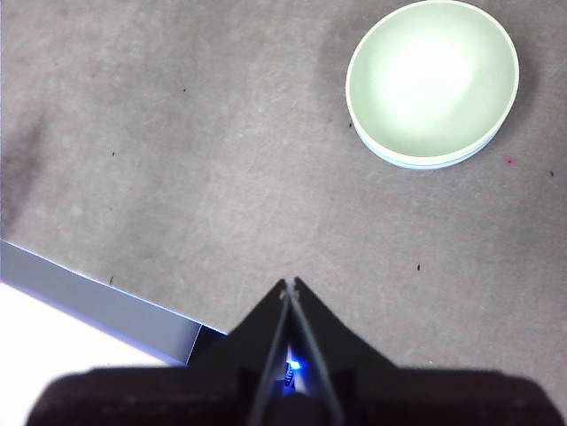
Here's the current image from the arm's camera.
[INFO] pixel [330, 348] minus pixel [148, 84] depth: -16.8 in.
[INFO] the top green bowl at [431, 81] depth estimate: 16.1 in.
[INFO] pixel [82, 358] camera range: 18.2 in.
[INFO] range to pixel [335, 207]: 16.5 in.
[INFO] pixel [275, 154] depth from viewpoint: 17.7 in.
